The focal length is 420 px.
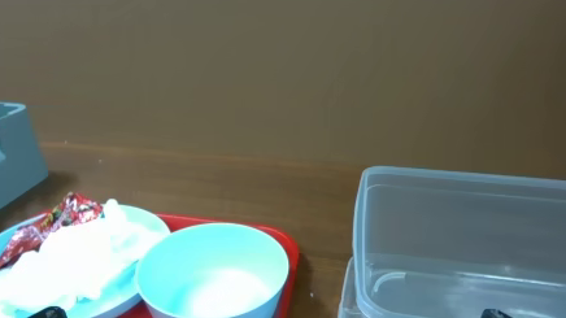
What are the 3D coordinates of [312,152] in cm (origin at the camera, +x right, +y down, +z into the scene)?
(4.3, -0.9, 63.3)

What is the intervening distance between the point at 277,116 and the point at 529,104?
0.34 m

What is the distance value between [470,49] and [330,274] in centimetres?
34.5

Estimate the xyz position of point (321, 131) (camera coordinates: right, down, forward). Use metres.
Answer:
(0.055, -0.039, 0.619)

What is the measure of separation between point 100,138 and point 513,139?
2.045ft

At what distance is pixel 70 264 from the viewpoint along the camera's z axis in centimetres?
36.2

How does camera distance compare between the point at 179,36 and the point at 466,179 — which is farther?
the point at 179,36

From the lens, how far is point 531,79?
1.781 ft

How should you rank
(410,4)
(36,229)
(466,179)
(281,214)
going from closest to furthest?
(466,179) → (36,229) → (281,214) → (410,4)

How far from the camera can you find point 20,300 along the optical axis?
0.34m

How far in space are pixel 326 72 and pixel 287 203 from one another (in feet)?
0.63

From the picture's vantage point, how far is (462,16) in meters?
0.53

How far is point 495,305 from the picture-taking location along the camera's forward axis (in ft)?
1.17

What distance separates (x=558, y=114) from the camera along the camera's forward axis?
21.80 inches

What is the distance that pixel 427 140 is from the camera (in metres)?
0.60

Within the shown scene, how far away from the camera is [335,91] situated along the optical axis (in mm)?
593

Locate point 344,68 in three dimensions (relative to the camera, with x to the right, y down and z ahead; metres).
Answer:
(0.083, -0.123, 0.578)

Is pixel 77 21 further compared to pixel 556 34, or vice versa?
pixel 77 21

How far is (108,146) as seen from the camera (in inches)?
27.01

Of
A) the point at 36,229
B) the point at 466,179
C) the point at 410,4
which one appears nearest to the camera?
the point at 466,179

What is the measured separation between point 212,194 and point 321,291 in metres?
0.22

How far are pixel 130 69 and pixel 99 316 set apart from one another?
1.369ft

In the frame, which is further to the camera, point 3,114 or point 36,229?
point 3,114
